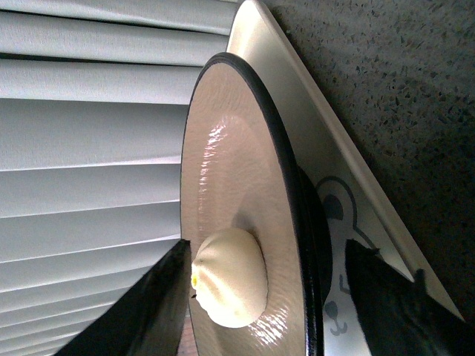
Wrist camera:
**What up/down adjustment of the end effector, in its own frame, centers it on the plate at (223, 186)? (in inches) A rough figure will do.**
down by 2

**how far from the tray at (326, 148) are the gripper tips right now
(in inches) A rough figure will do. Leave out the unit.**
3

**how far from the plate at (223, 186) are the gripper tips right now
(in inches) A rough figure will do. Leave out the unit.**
6

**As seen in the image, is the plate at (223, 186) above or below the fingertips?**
above

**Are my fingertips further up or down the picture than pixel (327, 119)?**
down

